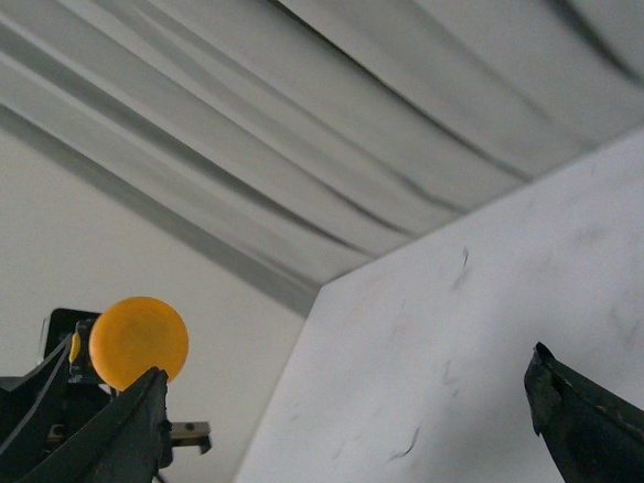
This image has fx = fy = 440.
Is the target, the yellow button, left or right of where the fingers are? Answer in a sentence.

The side of the gripper that the yellow button is on is the left.

How far is the yellow button in front of your fingers, counting only the direction they point? A rough figure will do. Answer in a sentence.

Along the gripper's pointing direction, the yellow button lies ahead of the fingertips by 75 millimetres.

